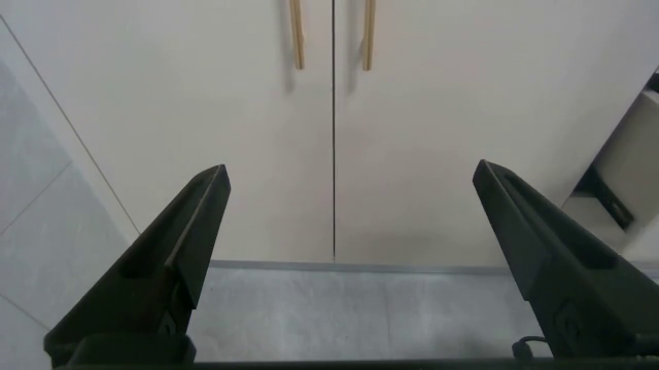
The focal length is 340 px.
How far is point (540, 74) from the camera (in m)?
0.41
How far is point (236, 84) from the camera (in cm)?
42.0
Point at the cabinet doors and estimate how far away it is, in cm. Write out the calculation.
Location: (432, 134)
Opposite edges: (336, 133), (611, 133)
Span in pixels = 611 - 336 = 275 px
Real span ~ 38.8 cm
Distance from the camera = focal length * real span / span in pixels = 340 * 38.8 / 275 = 48.0 cm
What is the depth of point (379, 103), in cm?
43.7
